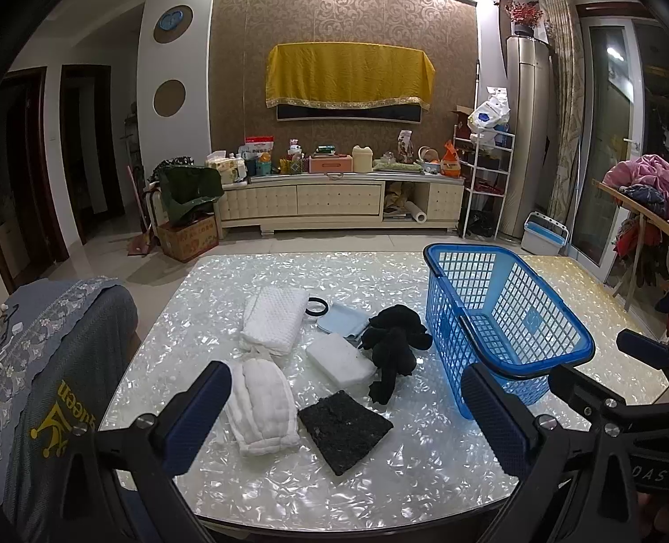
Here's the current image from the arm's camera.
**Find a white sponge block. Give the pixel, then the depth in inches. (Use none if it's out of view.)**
[340, 361], 13.7 in

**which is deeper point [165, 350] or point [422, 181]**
Point [422, 181].

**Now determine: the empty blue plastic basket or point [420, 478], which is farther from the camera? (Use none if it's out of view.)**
The empty blue plastic basket.

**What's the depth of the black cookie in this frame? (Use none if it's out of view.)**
none

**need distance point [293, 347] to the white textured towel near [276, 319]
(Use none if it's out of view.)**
2.0 in.

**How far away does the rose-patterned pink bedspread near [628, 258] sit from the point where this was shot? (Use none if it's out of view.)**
none

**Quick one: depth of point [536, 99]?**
48.0 in.

